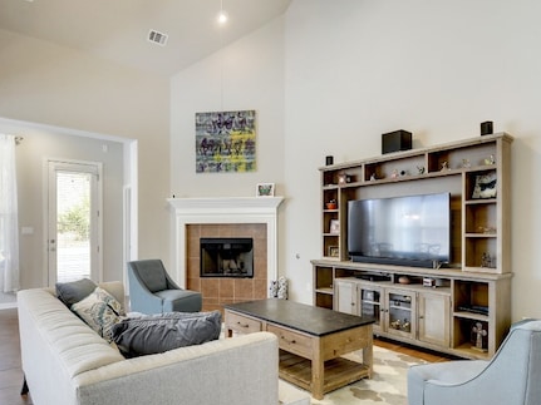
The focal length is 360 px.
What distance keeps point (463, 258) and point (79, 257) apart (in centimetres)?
594

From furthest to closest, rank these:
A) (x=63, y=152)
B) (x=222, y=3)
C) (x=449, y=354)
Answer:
1. (x=63, y=152)
2. (x=222, y=3)
3. (x=449, y=354)

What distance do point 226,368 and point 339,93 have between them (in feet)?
14.6

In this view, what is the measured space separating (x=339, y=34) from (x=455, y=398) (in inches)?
186

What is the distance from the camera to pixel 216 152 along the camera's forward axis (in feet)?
18.8

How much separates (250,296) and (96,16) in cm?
433

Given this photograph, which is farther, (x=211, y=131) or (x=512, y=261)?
(x=211, y=131)

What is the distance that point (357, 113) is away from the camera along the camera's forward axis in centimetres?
489

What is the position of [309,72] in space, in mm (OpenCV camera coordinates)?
(562, -1896, 5505)

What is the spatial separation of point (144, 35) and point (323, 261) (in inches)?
157

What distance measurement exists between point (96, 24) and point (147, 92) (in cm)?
118

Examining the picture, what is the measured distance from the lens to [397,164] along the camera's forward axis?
4.40m

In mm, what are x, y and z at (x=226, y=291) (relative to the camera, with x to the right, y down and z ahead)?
(-680, 1381, 5502)

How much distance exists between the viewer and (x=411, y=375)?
1.96 meters

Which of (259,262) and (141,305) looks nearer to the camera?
(141,305)

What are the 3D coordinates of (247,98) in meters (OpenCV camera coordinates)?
(-0.36, -1.61, 5.81)

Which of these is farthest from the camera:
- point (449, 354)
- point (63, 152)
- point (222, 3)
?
point (63, 152)

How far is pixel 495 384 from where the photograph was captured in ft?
4.96

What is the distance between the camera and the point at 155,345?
158cm

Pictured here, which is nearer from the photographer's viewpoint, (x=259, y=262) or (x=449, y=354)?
(x=449, y=354)

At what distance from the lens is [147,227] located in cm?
559

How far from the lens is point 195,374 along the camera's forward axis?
4.14ft

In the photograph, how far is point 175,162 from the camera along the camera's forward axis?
5903 millimetres
